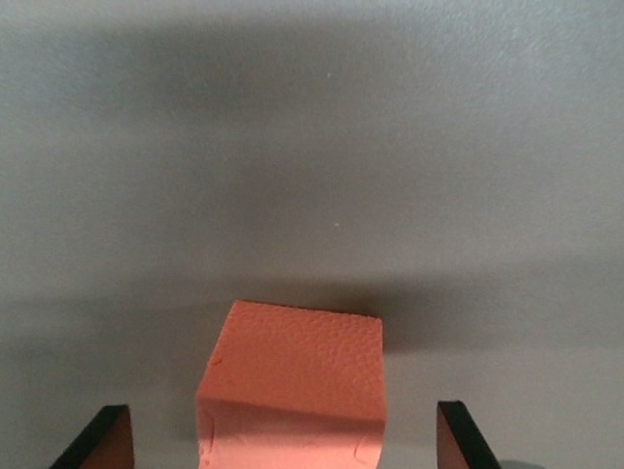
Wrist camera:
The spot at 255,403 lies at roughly 151 millimetres from the camera.
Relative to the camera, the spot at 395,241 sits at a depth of 194 millimetres.
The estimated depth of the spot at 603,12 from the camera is 161 millimetres.
